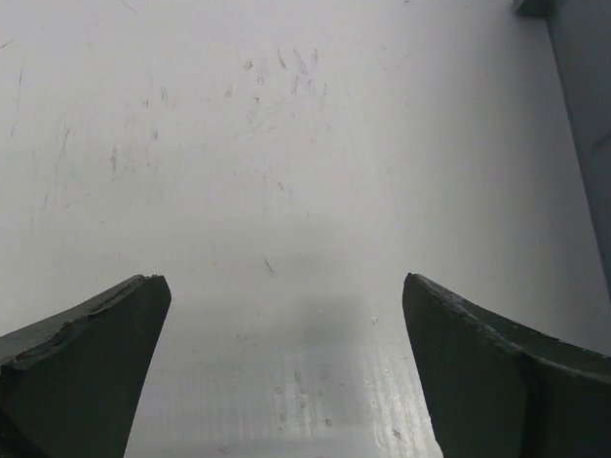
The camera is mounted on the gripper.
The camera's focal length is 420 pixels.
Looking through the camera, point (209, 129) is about 9.0 in away.
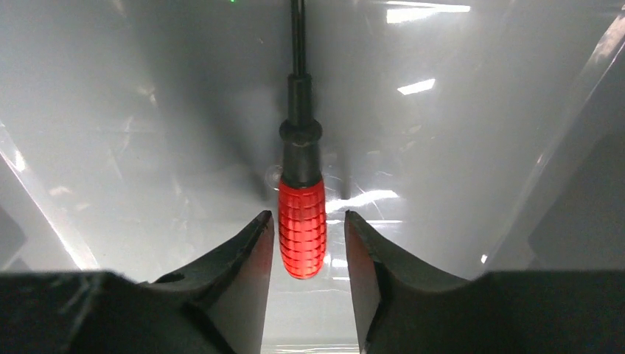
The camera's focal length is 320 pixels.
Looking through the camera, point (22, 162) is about 5.5 in away.
